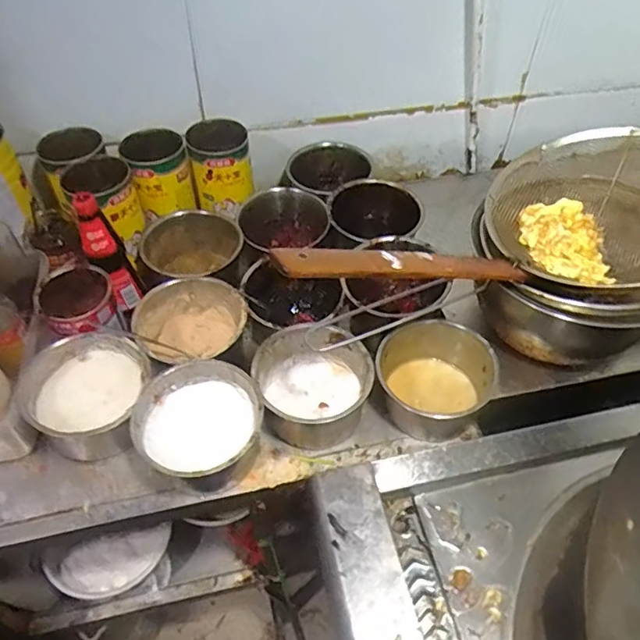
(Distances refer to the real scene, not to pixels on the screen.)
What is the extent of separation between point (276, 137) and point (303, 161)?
0.219 feet

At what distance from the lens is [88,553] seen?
97.7 cm

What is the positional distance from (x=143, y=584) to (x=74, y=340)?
1.700ft

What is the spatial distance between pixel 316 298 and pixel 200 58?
423mm

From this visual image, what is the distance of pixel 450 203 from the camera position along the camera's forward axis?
1138 mm

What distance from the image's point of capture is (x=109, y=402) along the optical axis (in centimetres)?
75.0

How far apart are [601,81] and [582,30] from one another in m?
0.137

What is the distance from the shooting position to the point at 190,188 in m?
0.933

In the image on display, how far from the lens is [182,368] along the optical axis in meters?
0.731

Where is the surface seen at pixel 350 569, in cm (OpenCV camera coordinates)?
(3.4, 28.5, 64.4)

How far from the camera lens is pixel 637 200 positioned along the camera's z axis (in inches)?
31.70

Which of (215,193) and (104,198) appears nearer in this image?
(104,198)

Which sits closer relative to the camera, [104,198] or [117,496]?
[117,496]

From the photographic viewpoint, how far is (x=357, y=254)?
0.568 metres

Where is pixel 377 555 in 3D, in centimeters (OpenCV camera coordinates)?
(6.7, 27.3, 65.3)

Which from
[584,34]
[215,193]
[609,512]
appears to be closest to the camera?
[609,512]

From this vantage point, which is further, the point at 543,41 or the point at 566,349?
the point at 543,41

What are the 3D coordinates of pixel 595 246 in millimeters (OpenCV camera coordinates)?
(387, -103, 788)

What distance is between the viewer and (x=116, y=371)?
0.768m

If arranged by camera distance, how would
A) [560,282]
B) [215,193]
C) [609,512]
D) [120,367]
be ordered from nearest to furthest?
[609,512] < [560,282] < [120,367] < [215,193]

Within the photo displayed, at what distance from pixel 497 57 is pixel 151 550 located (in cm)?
106.8

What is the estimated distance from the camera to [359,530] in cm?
67.2

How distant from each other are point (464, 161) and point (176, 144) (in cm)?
59.5
